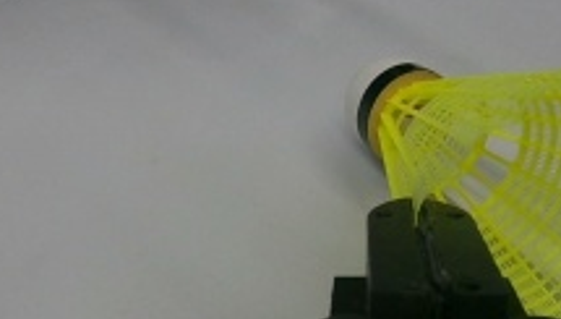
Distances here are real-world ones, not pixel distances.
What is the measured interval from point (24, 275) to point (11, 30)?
0.100 metres

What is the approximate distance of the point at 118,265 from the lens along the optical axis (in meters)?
0.142

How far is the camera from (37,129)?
0.175m

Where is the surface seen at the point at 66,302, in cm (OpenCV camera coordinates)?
(-4.8, 3.3, 13.6)

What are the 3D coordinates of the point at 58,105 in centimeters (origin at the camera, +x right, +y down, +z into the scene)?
(-6.4, -1.5, 18.1)

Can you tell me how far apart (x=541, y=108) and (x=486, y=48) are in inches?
3.56

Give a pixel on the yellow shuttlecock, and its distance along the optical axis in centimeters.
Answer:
[525,176], 12.6 centimeters

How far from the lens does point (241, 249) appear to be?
0.144m

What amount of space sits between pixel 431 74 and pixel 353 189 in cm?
3.9

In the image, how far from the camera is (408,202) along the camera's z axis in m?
0.110

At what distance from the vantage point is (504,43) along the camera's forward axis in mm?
201

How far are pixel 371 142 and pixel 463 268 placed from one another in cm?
7.2

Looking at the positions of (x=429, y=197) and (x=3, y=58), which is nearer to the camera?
(x=429, y=197)

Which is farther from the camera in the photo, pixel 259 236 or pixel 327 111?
pixel 327 111

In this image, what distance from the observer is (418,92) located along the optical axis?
0.398ft

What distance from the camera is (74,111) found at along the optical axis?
18.0 cm

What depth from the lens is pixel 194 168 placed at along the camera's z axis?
16.3 cm

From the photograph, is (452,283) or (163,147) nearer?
(452,283)
